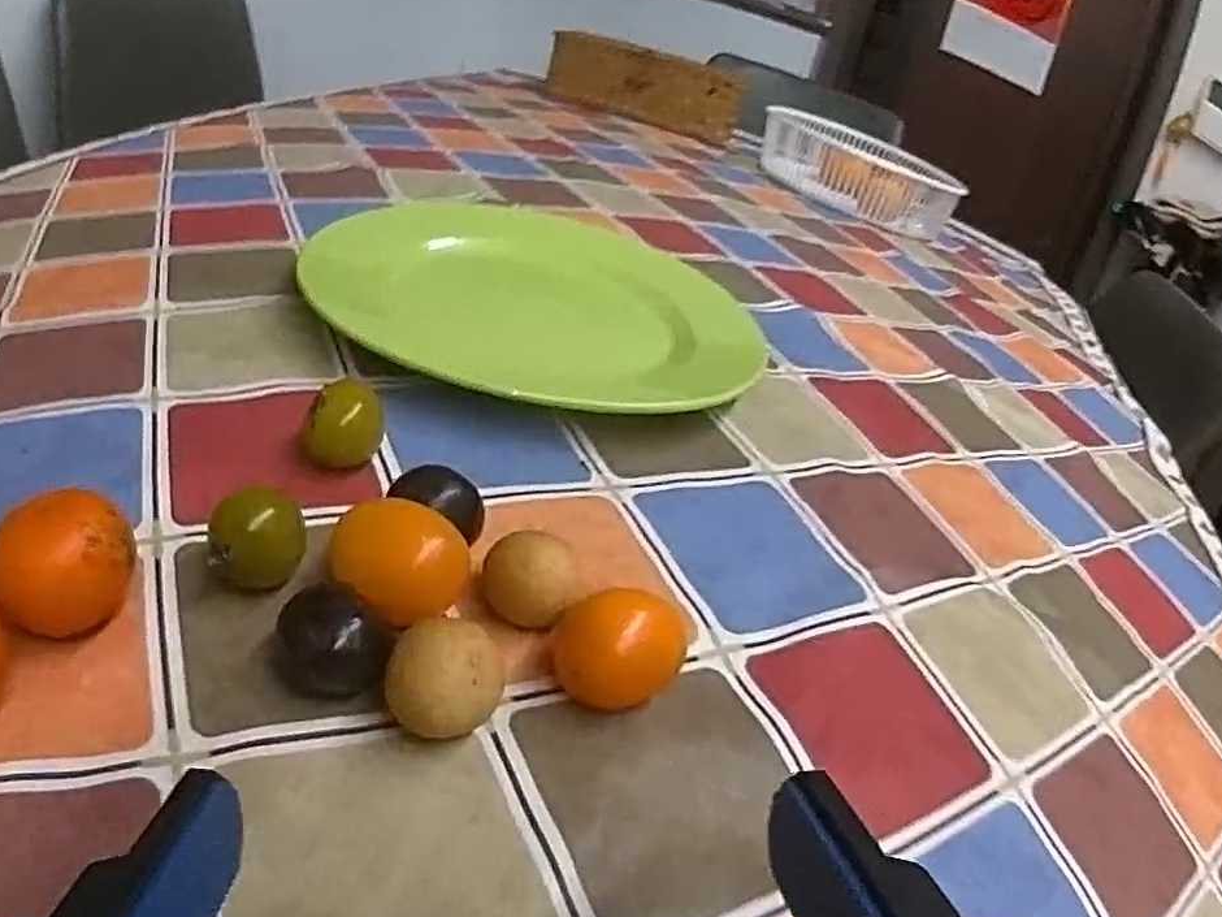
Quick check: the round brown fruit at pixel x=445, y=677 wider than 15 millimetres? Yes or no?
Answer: yes
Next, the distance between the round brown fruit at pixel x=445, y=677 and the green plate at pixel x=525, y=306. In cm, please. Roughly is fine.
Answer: 25
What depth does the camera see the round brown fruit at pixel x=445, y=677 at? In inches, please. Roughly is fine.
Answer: 7
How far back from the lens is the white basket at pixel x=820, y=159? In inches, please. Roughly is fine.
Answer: 30
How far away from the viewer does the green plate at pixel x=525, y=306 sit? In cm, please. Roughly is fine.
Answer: 38
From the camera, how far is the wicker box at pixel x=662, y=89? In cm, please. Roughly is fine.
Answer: 89
